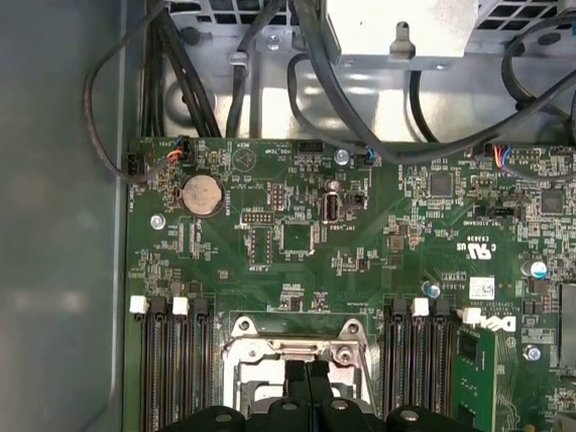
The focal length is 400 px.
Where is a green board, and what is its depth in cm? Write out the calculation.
Pixel: (310, 243)
Opposite edges: (126, 288), (558, 293)
Apparent span = √((558 - 126)² + (293 - 288)²) = 432 px
Physical span ≈ 22.4 cm
Depth = focal length · physical span / apparent span = 400 · 22.4 / 432 = 20.7 cm
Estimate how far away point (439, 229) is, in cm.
20.6
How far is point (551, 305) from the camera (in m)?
0.205
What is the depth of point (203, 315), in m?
0.193
